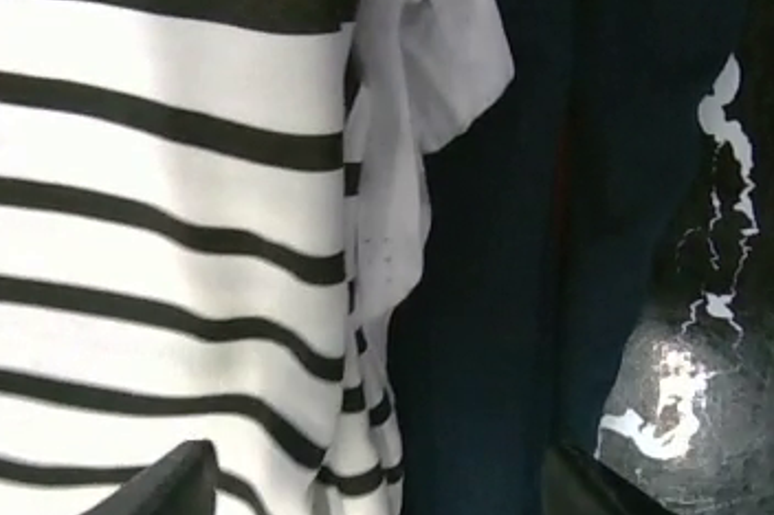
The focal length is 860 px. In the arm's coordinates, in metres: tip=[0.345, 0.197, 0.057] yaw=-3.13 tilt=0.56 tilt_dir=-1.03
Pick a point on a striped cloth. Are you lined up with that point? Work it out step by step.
Striped cloth: at (14, 73)
Spot straight below the gripper: (400, 429)
Gap right in the image ≈ -0.060 m
Gap up in the image ≈ 0.064 m
Image right, in the arm's axes = (cos(yaw), sin(yaw)) = (cos(-3.13), sin(-3.13)) = (-1.000, -0.012)
Image up, in the arm's axes = (-sin(yaw), cos(yaw)) = (0.012, -1.000)
Move = gap right · image right + gap up · image up = -0.060 · (-1.000, -0.012) + 0.064 · (0.012, -1.000) = (0.061, -0.063) m
Target = tip + move = (0.345, 0.197) + (0.061, -0.063) = (0.406, 0.134) m
Distance to move = √(0.061² + (-0.063)²) = 0.088 m
Lined up (within 0.02 m)? 0.088 ≥ 0.02, so no
